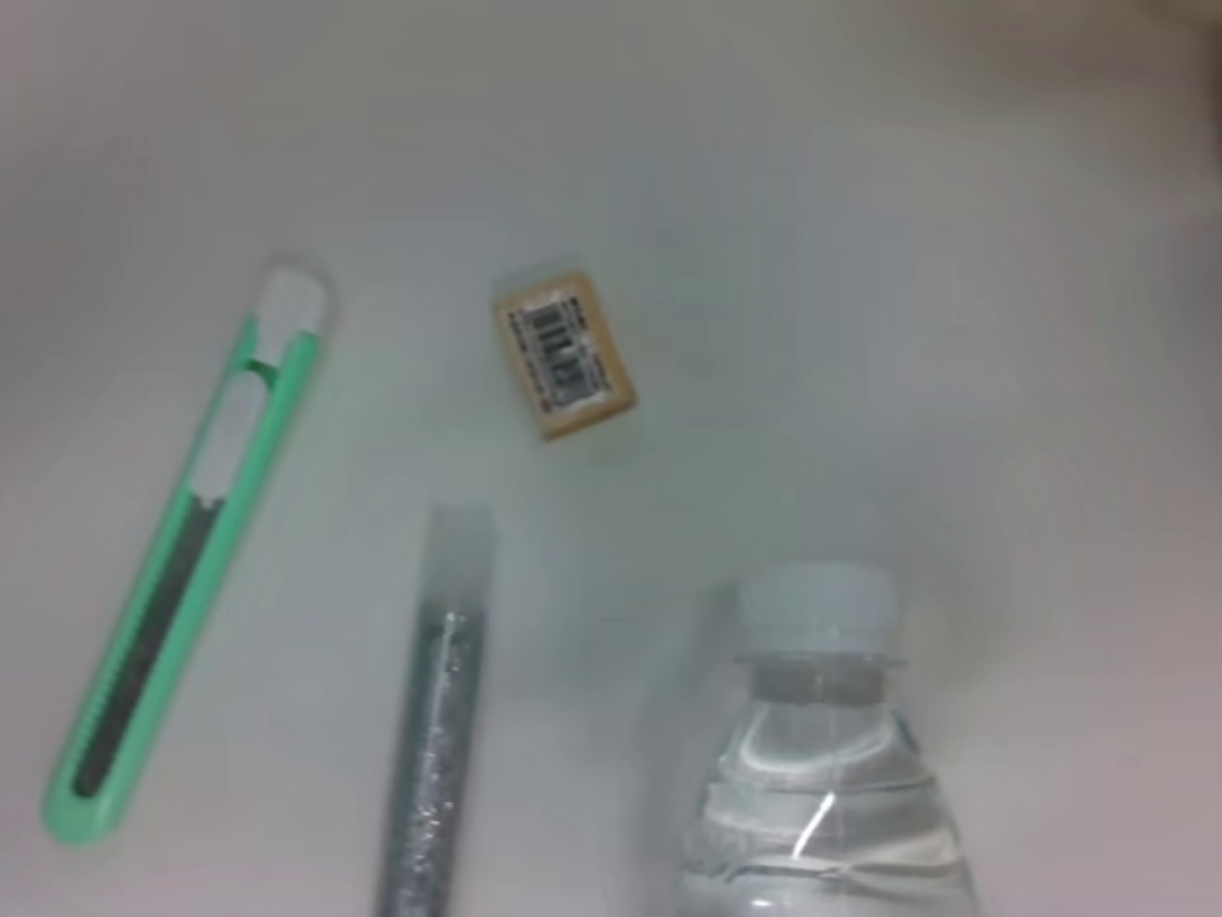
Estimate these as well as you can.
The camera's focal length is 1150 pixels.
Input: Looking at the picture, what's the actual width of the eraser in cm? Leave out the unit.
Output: 2.2
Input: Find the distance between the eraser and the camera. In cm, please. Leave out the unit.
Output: 24.4
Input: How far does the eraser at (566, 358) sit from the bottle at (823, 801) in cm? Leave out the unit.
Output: 10.3
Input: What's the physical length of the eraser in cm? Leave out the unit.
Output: 3.2
